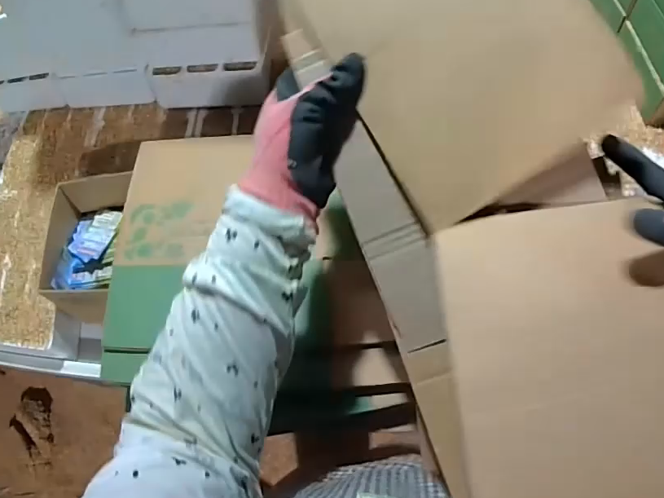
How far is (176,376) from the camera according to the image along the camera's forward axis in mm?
316

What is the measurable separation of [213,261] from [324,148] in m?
0.111

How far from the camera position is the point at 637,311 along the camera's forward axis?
0.280 m

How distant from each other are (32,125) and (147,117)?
0.267m

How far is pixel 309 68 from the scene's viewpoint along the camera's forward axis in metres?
0.366

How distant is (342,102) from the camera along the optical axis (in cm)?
34.8

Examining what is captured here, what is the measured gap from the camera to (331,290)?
0.511 meters

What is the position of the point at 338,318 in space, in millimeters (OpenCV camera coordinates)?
(6, 69, 496)

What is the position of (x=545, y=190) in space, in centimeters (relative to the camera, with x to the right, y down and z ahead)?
(14.8, -3.9, 32.7)

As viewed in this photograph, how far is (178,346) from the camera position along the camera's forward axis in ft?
1.070

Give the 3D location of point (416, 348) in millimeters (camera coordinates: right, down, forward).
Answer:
(61, 75, 368)

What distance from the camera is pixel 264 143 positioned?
34.1 cm

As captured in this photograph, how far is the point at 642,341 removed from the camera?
272mm

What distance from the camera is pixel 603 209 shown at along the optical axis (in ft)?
1.046

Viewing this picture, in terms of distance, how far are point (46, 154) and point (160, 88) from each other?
237 mm

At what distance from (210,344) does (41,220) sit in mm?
513
